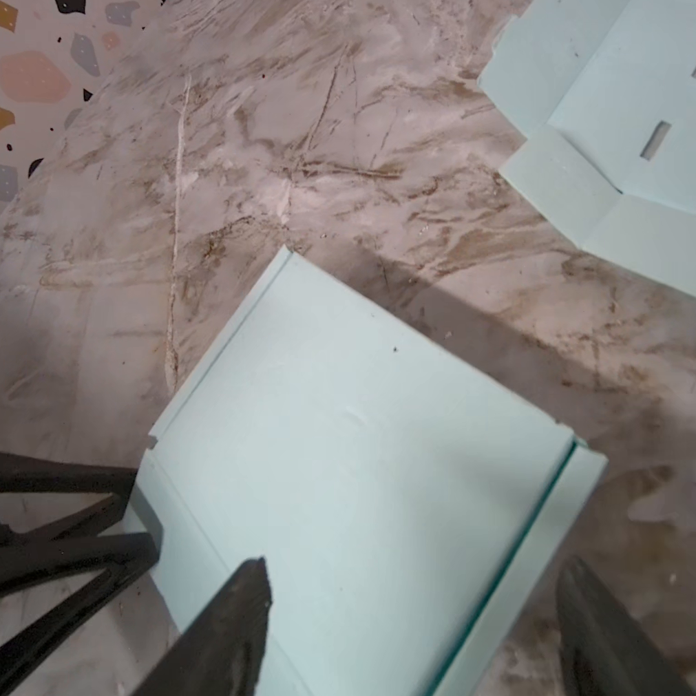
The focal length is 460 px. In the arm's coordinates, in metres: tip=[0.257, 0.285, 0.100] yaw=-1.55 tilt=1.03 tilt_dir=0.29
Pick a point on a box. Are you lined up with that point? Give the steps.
Box: at (369, 481)
Where the gripper would land if it went straight down: (468, 583)
Gap right in the image ≈ -0.032 m
Gap up in the image ≈ 0.028 m
Image right, in the arm's axes = (cos(yaw), sin(yaw)) = (cos(-1.55), sin(-1.55)) = (0.021, -1.000)
Image up, in the arm's axes = (-sin(yaw), cos(yaw)) = (1.000, 0.021)
Move = gap right * image right + gap up * image up = -0.032 * (0.021, -1.000) + 0.028 * (1.000, 0.021) = (0.027, 0.033) m
Target = tip + move = (0.257, 0.285) + (0.027, 0.033) = (0.284, 0.318) m
Distance to move = sqrt(0.027^2 + 0.033^2) = 0.043 m
Lined up (within 0.02 m)? 0.043 >= 0.02, so no
